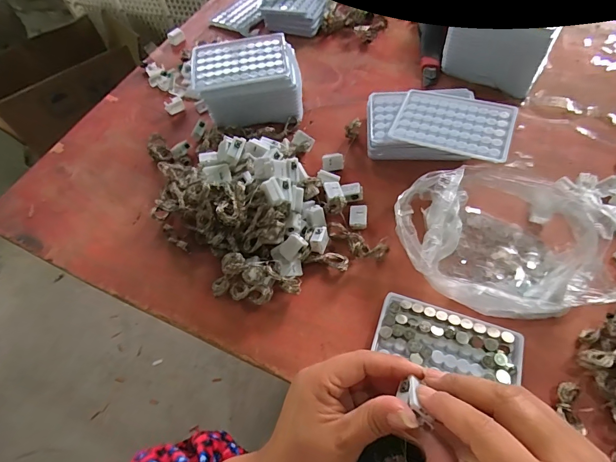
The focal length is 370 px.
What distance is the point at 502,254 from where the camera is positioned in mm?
398

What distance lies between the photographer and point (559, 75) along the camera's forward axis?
53.8cm

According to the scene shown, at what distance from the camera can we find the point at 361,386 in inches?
10.88

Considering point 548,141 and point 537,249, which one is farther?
point 548,141

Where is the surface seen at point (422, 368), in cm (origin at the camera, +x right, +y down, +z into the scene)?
(7.8, 9.3, 25.0)

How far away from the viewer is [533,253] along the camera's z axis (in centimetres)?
39.7

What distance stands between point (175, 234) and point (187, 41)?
410mm

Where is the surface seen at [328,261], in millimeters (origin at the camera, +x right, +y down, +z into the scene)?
(22, 34, 403)

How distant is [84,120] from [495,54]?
0.601 meters

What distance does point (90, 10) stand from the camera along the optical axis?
125.6 centimetres

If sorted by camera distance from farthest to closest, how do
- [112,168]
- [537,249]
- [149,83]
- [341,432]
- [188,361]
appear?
[188,361] → [149,83] → [112,168] → [537,249] → [341,432]

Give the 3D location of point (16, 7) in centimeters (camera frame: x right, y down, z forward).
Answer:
(-115.2, -88.2, 145.2)

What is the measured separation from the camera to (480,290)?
345mm

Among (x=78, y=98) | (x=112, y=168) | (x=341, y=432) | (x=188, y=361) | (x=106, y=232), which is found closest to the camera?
(x=341, y=432)

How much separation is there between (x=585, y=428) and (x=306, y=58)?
58.7 cm

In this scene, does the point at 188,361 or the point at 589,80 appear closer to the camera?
the point at 589,80

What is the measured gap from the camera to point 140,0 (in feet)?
3.698

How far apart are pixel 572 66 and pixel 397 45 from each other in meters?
0.259

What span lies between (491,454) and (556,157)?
0.411 metres

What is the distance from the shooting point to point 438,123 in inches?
17.05

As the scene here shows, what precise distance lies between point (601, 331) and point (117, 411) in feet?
2.941

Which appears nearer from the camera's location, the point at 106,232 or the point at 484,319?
the point at 484,319

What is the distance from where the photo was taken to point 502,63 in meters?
0.501
